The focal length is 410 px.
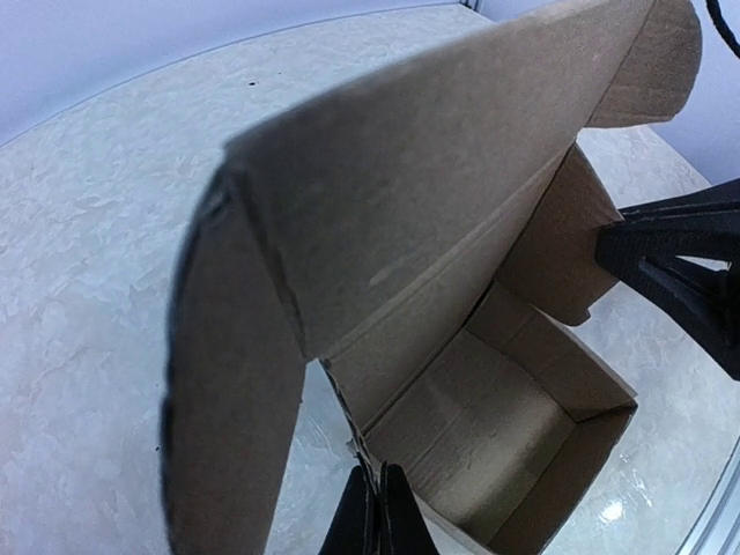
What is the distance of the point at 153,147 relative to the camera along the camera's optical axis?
0.339 meters

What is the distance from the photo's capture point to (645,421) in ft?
0.778

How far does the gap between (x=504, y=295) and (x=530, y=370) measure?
6.3 centimetres

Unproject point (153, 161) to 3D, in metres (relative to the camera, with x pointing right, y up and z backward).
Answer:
(-0.201, 0.108, -0.329)

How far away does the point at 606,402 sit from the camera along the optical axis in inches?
7.76

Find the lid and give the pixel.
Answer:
(439,174)

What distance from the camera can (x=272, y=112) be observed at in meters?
0.376

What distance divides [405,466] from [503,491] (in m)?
0.060

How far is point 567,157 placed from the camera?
0.117 meters

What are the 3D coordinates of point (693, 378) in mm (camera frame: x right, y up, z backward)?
(266, -83, -257)

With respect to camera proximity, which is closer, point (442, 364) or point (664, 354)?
point (442, 364)

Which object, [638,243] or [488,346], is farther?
[488,346]

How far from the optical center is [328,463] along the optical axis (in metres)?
0.213

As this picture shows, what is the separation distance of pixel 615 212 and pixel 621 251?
0.044 ft

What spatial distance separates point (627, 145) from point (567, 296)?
39.0cm

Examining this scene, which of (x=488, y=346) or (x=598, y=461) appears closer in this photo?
(x=598, y=461)

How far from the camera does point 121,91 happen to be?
392 millimetres

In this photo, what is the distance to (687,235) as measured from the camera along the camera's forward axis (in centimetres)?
9.7
